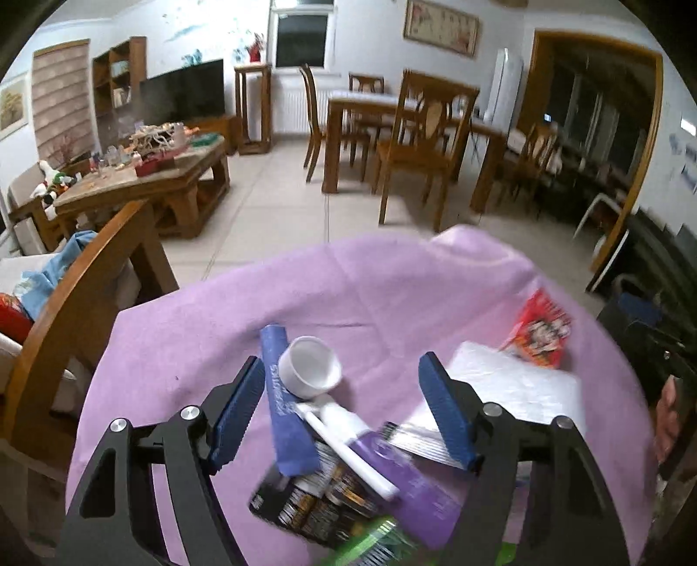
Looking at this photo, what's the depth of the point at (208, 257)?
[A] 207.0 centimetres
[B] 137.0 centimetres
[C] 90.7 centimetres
[B] 137.0 centimetres
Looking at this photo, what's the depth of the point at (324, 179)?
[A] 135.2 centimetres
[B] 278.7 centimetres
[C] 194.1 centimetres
[C] 194.1 centimetres
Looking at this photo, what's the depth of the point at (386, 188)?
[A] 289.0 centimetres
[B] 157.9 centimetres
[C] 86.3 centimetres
[B] 157.9 centimetres
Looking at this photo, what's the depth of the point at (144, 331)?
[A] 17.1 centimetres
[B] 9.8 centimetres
[A] 17.1 centimetres
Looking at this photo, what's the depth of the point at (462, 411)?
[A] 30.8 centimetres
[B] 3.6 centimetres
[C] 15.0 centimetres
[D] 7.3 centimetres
[D] 7.3 centimetres
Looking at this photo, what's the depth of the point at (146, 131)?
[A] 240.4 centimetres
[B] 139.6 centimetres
[B] 139.6 centimetres
